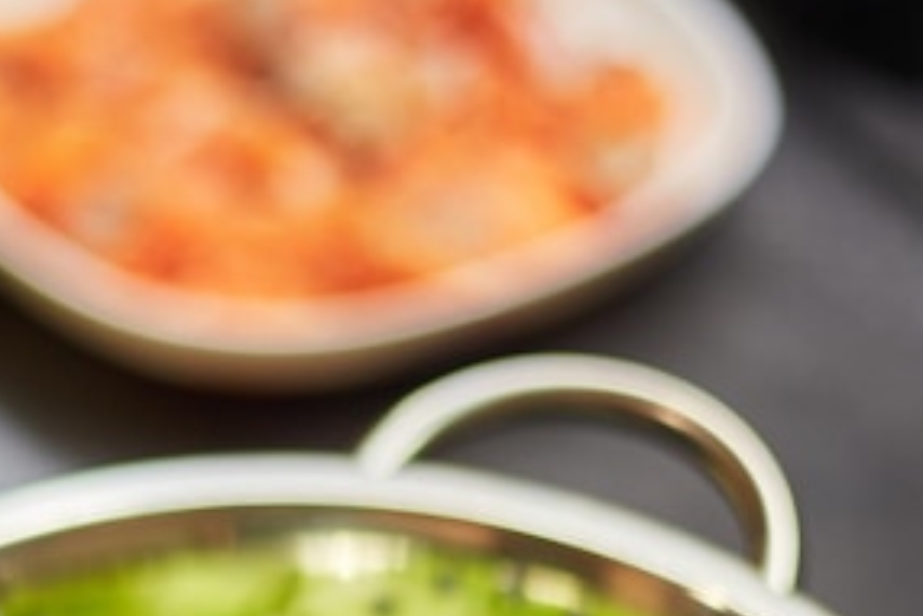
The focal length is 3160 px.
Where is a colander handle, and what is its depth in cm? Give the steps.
Pixel: (613, 403)
Edge pixels: (412, 390), (788, 484)
Size in the image = sqrt((788 - 412)^2 + (484 - 390)^2) = 388 px
Real size ≈ 7.3 cm
Depth = focal length * real size / size in the image = 3160 * 7.3 / 388 = 59.5 cm
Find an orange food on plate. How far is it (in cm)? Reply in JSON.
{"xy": [296, 108], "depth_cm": 82.1}
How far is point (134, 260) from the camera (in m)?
0.76
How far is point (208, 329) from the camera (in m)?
0.73
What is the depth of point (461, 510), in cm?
57.6
